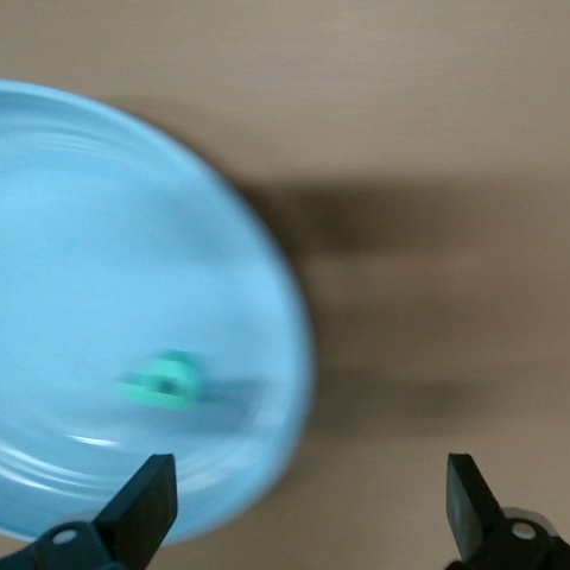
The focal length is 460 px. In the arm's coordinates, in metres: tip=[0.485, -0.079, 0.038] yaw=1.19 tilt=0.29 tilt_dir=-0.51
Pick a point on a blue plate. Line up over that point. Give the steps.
Blue plate: at (133, 327)
Spot straight below the gripper: (322, 392)
Gap right in the image ~ -0.079 m
Gap up in the image ~ 0.034 m
Image right, in the arm's axes = (cos(yaw), sin(yaw)) = (cos(1.19), sin(1.19)) = (0.372, 0.928)
Image up, in the arm's axes = (-sin(yaw), cos(yaw)) = (-0.928, 0.372)
Move = gap right * image right + gap up * image up = -0.079 * (0.372, 0.928) + 0.034 * (-0.928, 0.372) = (-0.061, -0.061) m
New position = tip + move = (0.485, -0.079) + (-0.061, -0.061) = (0.424, -0.140) m
Distance to move = sqrt((-0.061)**2 + (-0.061)**2) = 0.086 m
Already lined up (within 0.02 m)? 0.086 >= 0.02, so no
